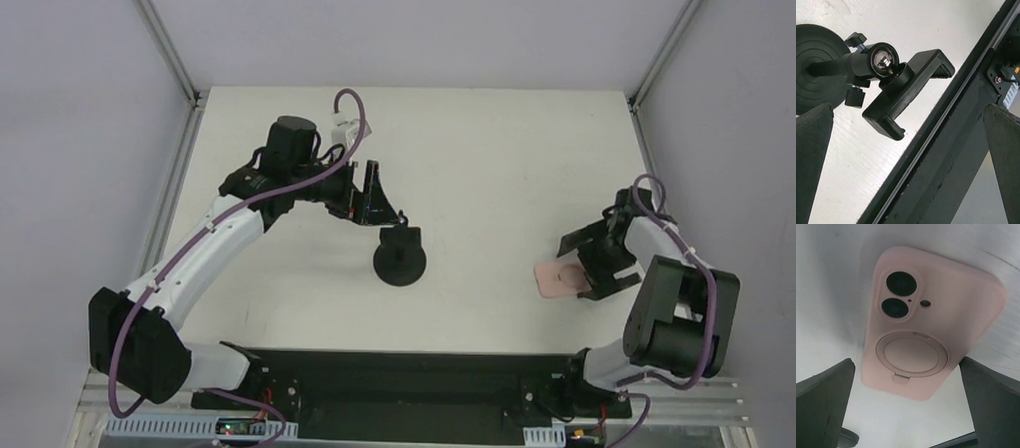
### How far left or right should I steer the arm to line up with the phone stand seen at 845,66? Round it.
Left 5 centimeters

### Advance the TCP 3 centimeters along its approach direction: would it remain short of the phone stand seen at 845,66?
Yes

